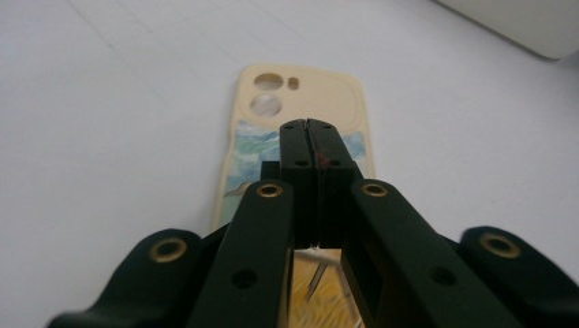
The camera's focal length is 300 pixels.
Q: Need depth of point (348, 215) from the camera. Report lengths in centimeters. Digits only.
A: 8
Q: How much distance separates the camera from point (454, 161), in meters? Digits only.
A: 0.18
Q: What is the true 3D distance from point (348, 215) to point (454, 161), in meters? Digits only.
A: 0.13
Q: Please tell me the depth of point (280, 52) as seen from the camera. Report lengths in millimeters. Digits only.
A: 220
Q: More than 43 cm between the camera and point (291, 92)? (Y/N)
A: N
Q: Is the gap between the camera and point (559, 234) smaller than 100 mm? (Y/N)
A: N
